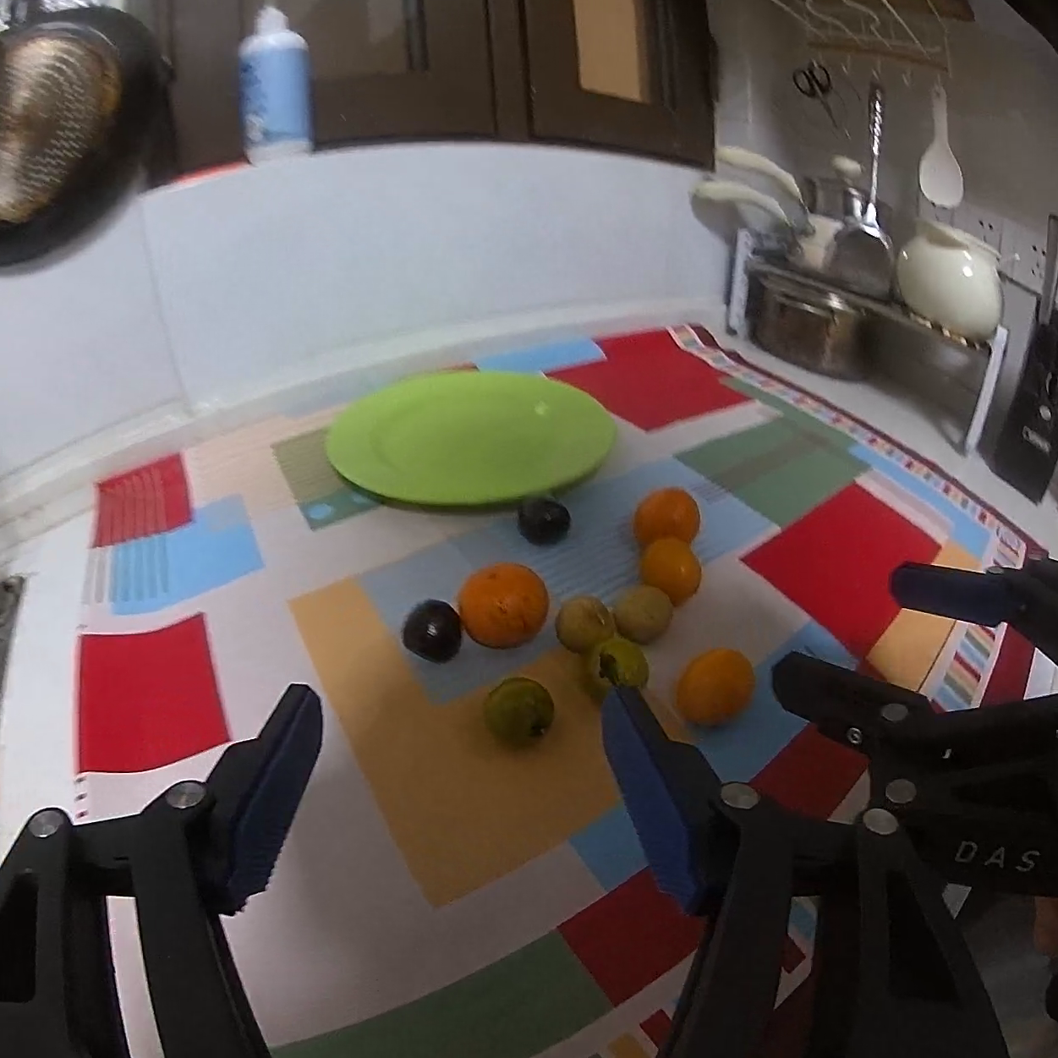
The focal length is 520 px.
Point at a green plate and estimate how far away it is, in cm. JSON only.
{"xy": [451, 437], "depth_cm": 40.5}
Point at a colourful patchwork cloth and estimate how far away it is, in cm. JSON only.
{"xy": [465, 915], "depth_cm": 15.2}
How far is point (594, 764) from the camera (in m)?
0.197
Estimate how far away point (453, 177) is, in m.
0.389
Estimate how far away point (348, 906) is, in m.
0.155
